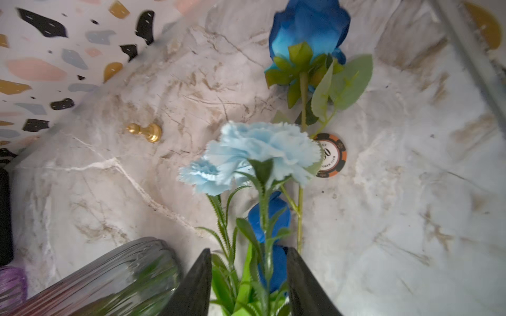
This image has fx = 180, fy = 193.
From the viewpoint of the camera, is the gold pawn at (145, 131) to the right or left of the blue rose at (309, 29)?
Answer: Left
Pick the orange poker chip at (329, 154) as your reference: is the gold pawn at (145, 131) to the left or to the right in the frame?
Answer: Left
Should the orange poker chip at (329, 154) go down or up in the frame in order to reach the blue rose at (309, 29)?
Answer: Up
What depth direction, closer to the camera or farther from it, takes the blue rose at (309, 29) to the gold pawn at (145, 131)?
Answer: Farther
